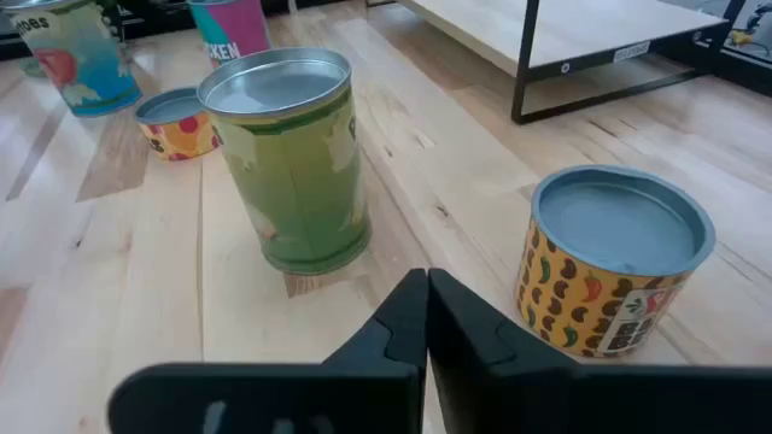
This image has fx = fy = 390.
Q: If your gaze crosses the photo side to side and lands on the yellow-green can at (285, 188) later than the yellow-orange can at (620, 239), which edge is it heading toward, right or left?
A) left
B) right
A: A) left
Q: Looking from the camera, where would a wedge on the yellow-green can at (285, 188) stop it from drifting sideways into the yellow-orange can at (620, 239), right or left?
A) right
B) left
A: A) right
